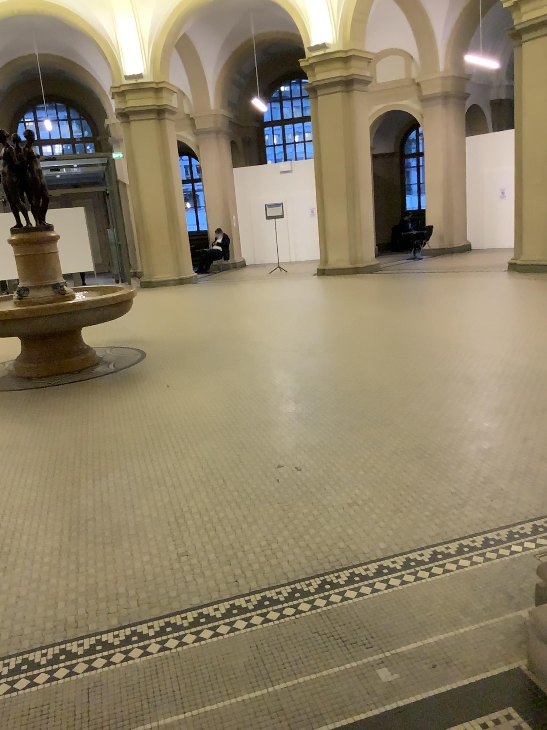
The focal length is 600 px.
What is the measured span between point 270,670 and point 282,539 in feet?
2.67

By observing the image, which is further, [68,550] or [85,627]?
[68,550]

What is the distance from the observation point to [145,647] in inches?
82.6

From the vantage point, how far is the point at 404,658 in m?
1.94

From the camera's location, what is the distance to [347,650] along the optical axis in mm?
1998

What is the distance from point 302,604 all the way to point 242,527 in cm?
67

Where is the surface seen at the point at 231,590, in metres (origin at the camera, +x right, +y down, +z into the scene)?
(-0.16, 0.92, 2.38)

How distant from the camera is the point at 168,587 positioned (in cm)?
243

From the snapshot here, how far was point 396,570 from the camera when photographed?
2.41m

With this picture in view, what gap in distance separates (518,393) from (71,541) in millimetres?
3198

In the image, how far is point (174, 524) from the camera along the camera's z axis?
2951 mm

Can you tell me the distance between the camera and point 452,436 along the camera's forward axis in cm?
372

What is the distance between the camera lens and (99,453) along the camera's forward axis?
3.99m

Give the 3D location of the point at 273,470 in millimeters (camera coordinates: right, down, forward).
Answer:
(7, 656, 3488)

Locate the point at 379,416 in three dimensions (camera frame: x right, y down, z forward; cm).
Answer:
(74, 41, 420)

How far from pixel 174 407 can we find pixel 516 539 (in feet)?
9.53

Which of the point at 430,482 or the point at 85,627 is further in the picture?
the point at 430,482

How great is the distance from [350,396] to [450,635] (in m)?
2.73

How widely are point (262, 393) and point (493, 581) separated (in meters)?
2.87

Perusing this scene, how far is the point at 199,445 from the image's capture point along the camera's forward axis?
13.1ft

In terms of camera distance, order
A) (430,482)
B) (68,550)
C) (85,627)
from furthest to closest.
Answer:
(430,482) > (68,550) > (85,627)

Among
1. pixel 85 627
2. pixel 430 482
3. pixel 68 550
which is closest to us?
pixel 85 627
